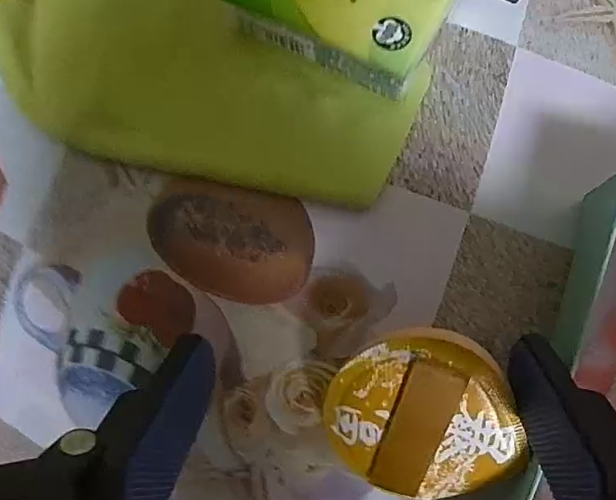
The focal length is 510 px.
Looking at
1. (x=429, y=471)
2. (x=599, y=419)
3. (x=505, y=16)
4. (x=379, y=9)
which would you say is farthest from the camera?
(x=505, y=16)

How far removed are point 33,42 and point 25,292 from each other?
0.311 feet

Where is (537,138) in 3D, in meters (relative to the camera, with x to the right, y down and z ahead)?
(0.072, -0.034, 0.144)

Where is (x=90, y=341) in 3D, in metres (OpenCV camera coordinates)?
(-0.070, 0.030, 0.149)

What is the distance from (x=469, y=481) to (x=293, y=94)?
0.120 meters

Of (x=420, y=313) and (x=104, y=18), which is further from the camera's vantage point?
(x=104, y=18)

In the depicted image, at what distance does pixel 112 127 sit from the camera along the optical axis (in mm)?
156

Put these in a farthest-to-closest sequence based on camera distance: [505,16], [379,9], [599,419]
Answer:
[505,16], [379,9], [599,419]

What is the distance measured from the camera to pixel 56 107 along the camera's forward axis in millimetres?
160

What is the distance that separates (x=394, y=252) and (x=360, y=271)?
0.037ft

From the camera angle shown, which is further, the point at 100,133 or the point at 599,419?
the point at 100,133

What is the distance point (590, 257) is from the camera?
0.396ft

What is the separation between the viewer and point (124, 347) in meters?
0.148

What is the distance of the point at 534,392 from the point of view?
0.307 ft

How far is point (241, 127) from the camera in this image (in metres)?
0.152

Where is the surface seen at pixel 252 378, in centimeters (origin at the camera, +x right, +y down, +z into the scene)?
(-1.6, 3.8, 14.3)

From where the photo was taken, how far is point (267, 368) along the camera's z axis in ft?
0.469

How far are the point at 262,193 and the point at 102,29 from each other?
9.1 cm

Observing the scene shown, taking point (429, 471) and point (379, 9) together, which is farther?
point (379, 9)

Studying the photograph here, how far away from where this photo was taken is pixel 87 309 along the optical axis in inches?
5.94

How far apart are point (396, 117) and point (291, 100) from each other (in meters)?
0.033

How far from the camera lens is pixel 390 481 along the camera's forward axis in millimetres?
107

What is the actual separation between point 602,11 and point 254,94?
0.428 feet
